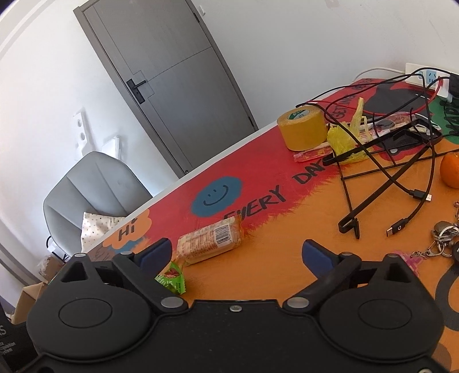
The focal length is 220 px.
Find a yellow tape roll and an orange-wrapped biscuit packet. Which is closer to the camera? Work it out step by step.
Yellow tape roll: pixel (303, 127), depth ≈ 31.0 cm
Orange-wrapped biscuit packet: pixel (209, 241), depth ≈ 24.5 cm
Compare the depths: 24.5 < 31.0
Answer: orange-wrapped biscuit packet
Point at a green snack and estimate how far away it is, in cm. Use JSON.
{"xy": [172, 280], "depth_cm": 22.1}
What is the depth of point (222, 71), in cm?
162.3
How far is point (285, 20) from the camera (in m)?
0.650
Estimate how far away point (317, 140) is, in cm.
31.9
